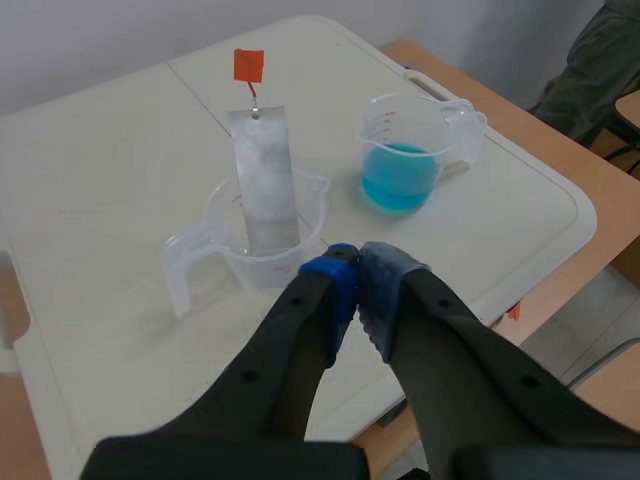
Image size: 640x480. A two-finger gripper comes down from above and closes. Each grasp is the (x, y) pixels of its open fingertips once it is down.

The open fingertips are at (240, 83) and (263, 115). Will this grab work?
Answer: Yes

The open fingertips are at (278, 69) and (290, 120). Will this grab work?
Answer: No

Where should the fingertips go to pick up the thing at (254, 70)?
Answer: [[247, 83], [260, 113]]

